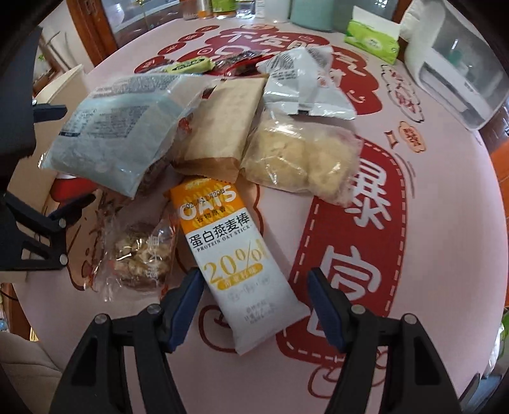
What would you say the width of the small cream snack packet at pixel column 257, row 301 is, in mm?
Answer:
Around 42 mm.
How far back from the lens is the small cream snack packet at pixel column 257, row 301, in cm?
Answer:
Around 10.8 cm.
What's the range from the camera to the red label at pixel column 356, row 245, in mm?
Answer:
Around 138 mm.
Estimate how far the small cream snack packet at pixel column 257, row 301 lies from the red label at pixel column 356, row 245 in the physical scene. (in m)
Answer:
Around 0.088 m.
